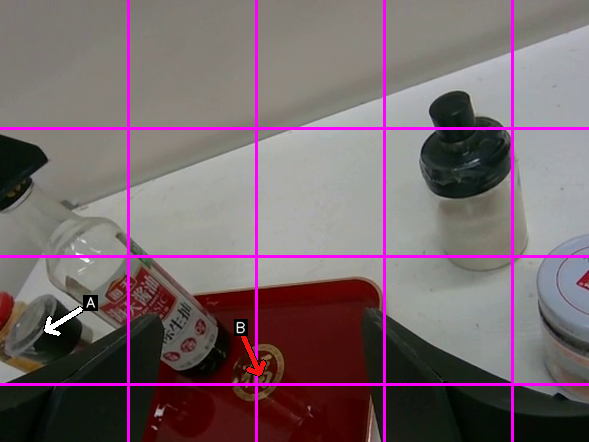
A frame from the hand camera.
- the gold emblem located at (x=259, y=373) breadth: 56 millimetres.
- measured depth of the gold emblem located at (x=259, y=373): 390 millimetres.
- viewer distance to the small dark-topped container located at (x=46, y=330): 370 millimetres.
